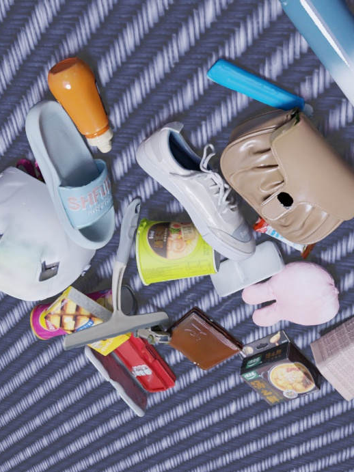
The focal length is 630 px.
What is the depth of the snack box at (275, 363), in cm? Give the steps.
Opposite edges: (250, 342), (300, 396)
True span across the line of sight ≈ 13.5 cm
Span in pixels = √((300 − 250)² + (396 − 342)²) = 74 px
Distance from the camera = focal length × true span ÷ span in pixels = 630 × 13.5 ÷ 74 = 114.9 cm
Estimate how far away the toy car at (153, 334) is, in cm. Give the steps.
Opposite edges: (135, 335), (169, 333)
True span across the line of sight ≈ 6.5 cm
Span in pixels = √((169 − 135)² + (335 − 333)²) = 34 px
Distance from the camera = focal length × true span ÷ span in pixels = 630 × 6.5 ÷ 34 = 120.4 cm
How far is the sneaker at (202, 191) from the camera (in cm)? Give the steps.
Opposite edges: (151, 134), (254, 252)
True span across the line of sight ≈ 23.5 cm
Span in pixels = √((254 − 151)² + (252 − 134)²) = 157 px
Distance from the camera = focal length × true span ÷ span in pixels = 630 × 23.5 ÷ 157 = 94.3 cm
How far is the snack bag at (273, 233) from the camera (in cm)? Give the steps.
Opposite edges: (254, 224), (311, 252)
True span across the line of sight ≈ 9.9 cm
Span in pixels = √((311 − 254)² + (252 − 224)²) = 64 px
Distance from the camera = focal length × true span ÷ span in pixels = 630 × 9.9 ÷ 64 = 97.5 cm
